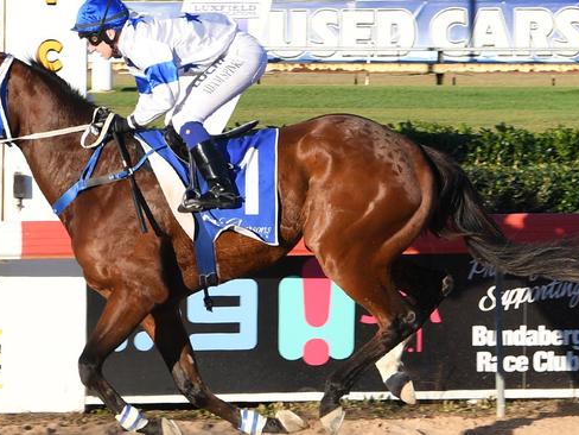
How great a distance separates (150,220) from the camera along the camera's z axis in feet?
32.1

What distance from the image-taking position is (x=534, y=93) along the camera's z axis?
143 ft

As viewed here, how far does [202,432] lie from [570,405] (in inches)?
79.0

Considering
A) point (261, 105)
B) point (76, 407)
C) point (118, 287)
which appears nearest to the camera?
point (118, 287)

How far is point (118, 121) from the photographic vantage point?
10.0m

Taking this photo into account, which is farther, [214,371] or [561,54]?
[561,54]

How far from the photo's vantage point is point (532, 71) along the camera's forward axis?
49713 mm

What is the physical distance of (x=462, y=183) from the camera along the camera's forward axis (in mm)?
10187

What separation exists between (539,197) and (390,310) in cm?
494

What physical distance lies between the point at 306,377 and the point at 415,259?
0.78 m

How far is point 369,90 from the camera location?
1714 inches

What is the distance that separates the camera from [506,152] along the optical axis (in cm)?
1920

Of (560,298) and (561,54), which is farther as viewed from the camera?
(561,54)

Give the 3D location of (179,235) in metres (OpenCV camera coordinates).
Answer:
(-0.45, 0.08, 9.94)

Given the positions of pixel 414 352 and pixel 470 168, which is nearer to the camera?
pixel 414 352

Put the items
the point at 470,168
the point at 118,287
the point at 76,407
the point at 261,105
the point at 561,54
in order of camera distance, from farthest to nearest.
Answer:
the point at 561,54, the point at 261,105, the point at 470,168, the point at 76,407, the point at 118,287

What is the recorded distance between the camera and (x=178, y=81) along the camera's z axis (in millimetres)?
9655

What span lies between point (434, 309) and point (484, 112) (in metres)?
26.5

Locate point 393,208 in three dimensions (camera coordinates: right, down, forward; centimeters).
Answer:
(42, -4, 980)

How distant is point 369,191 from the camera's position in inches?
386

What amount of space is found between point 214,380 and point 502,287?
147cm

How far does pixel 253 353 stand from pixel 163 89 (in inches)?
94.3

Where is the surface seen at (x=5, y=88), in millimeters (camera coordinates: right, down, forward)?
(-1182, -536, 10084)
